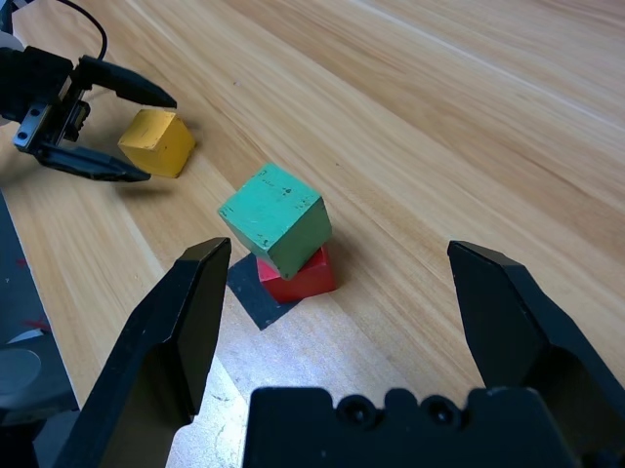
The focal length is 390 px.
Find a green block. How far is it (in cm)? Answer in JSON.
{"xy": [276, 214], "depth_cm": 19.9}
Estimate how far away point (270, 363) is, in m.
0.238
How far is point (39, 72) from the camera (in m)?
0.291
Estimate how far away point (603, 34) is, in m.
0.304
